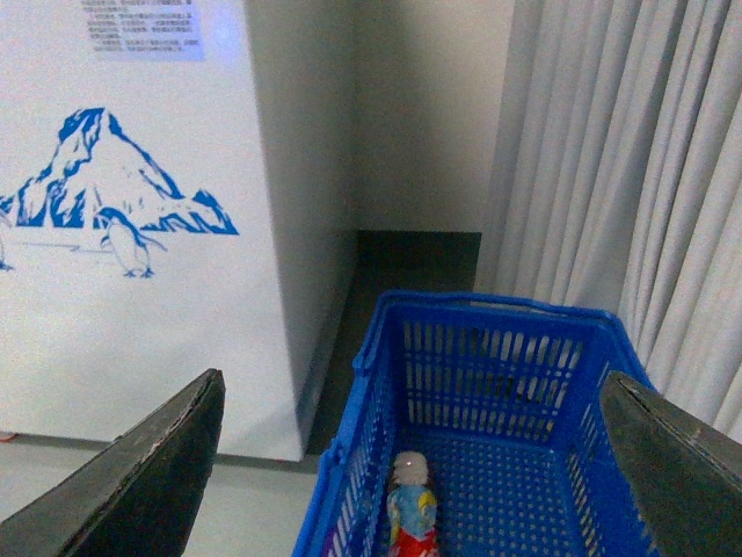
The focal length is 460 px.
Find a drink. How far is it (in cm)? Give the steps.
Location: (409, 510)
Endpoints: (387, 504), (436, 503)
Size in the image = √((436 − 387)² + (504 − 503)²) = 49 px
Real size ≈ 6.4 cm
Distance from the camera = focal length × real size / size in the image = 460 × 6.4 / 49 = 60.1 cm
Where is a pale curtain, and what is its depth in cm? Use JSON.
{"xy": [626, 173], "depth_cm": 49.1}
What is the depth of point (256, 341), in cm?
52.0
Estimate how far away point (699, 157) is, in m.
0.398
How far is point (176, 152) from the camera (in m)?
0.405
